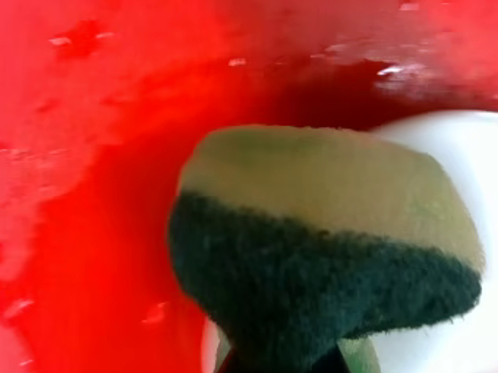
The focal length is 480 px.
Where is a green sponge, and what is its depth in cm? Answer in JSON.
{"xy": [327, 250], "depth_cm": 7.0}
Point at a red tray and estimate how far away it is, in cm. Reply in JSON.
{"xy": [71, 38], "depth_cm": 13.9}
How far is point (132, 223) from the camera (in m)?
0.169
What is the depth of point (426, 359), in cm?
27.2
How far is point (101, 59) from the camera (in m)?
0.144
